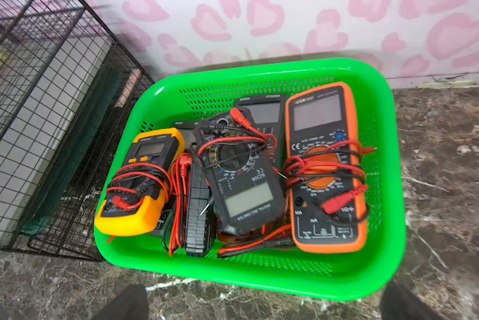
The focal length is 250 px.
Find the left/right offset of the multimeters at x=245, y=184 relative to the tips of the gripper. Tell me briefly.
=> Looks like 0.019 metres left.
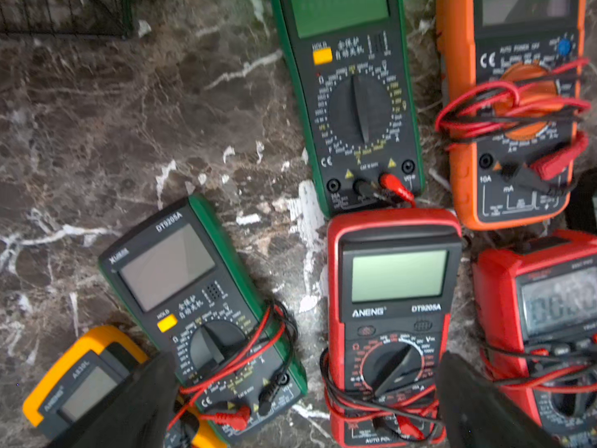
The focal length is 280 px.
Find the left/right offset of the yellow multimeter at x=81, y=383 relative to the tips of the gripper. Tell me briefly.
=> Looks like 0.162 metres left.
